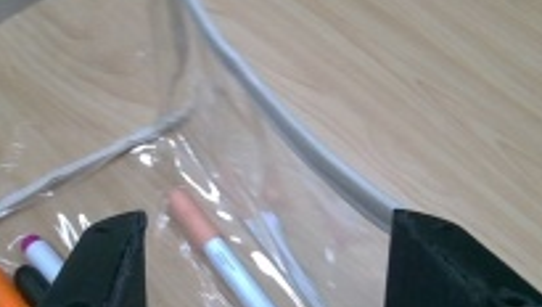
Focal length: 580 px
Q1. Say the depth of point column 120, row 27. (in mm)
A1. 469 mm

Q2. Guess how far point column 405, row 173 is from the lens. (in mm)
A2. 406 mm

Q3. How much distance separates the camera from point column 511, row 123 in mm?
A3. 438 mm

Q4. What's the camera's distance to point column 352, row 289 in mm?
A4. 354 mm

